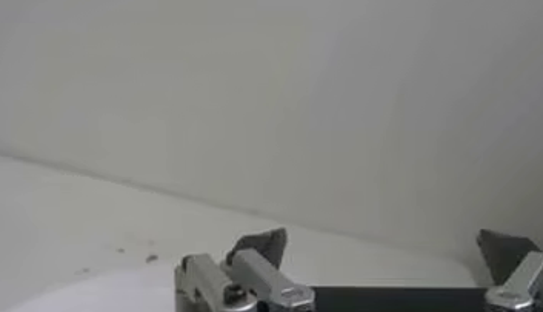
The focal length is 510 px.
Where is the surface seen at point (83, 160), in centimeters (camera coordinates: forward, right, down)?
(65.5, -22.1, 0.4)

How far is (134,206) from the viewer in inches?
23.57

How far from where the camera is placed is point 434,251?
0.614m

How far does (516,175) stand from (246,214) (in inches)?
13.07

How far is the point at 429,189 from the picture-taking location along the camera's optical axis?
1.959 ft

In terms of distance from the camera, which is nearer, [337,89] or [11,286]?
[11,286]

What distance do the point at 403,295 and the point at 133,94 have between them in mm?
521

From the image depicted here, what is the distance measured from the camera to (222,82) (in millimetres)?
604

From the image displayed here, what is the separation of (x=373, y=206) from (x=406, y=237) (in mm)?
58

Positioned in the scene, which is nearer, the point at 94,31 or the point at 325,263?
the point at 325,263

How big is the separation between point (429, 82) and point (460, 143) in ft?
0.276

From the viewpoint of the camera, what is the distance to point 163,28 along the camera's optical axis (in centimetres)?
60.2

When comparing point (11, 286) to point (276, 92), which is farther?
point (276, 92)

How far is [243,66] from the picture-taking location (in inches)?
23.45

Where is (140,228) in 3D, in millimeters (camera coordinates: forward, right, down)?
(556, -131, 73)

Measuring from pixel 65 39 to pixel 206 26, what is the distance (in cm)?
16.7

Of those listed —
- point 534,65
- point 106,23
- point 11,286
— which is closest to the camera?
point 11,286

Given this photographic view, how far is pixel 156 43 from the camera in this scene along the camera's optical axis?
0.607 metres

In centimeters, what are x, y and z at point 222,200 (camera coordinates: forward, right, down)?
(63.6, -5.7, 5.3)

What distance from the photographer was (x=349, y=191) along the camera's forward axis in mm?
611

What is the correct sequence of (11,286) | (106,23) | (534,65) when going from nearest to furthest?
(11,286) → (534,65) → (106,23)

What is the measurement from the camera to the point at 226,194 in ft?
2.080

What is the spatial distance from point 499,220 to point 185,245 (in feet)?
1.216
